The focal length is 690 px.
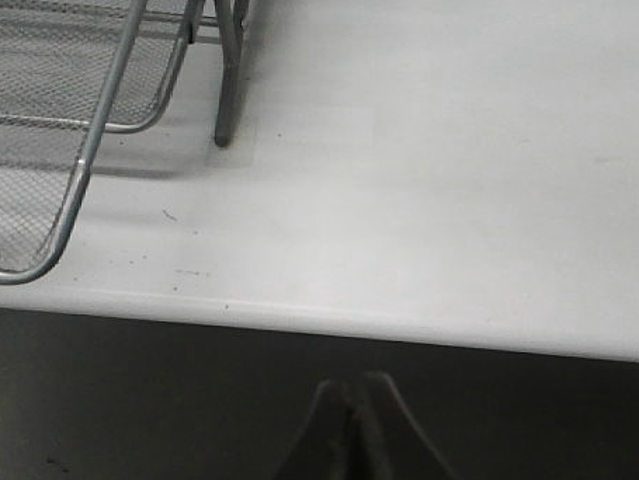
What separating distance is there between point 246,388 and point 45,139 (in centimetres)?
64.4

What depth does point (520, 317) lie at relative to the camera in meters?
0.385

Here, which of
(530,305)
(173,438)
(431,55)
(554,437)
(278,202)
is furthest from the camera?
(173,438)

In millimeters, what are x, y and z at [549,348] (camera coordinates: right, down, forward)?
(128, 61, 381)

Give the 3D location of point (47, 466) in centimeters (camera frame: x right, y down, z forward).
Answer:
(-42.5, 35.5, 110.8)

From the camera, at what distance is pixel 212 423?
1107 millimetres

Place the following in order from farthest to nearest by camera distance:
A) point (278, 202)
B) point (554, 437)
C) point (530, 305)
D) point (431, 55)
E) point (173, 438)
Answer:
point (173, 438)
point (554, 437)
point (431, 55)
point (278, 202)
point (530, 305)

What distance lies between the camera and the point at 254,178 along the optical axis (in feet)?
1.433

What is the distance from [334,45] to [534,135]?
0.152 meters

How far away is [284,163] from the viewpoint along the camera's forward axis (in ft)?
1.447

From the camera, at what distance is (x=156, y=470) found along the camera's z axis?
3.583 feet

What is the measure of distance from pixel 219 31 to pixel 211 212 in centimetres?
11.9

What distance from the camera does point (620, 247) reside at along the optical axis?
40.3 centimetres

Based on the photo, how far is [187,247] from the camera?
1.363 feet

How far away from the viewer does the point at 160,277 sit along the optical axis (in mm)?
407

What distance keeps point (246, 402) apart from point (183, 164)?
684 millimetres

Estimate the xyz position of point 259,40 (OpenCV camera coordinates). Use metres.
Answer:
(-0.042, -0.141, 0.491)

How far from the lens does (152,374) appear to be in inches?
40.87

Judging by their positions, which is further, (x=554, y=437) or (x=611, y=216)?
(x=554, y=437)

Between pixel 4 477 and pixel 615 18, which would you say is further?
pixel 4 477

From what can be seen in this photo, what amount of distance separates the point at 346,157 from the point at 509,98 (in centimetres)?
11.8

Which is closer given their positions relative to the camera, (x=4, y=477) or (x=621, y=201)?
(x=621, y=201)

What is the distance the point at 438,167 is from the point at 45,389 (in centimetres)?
94.2
